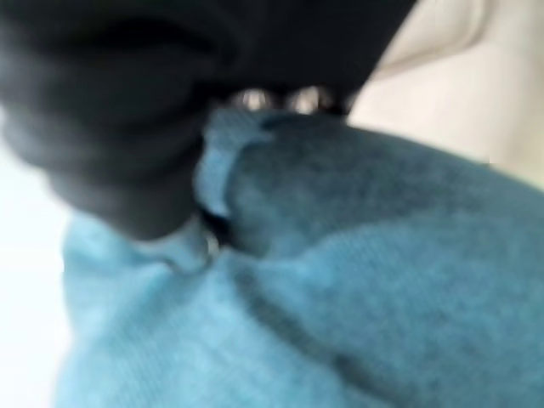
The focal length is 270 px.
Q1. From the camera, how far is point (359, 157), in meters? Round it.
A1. Around 0.09 m.

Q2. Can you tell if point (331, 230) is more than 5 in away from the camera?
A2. No.

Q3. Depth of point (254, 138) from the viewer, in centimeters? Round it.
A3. Around 10 cm.

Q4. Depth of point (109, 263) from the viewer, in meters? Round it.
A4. Around 0.10 m.

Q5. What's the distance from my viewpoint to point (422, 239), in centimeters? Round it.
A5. Around 8 cm.

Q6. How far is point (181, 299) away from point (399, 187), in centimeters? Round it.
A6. Around 8 cm.

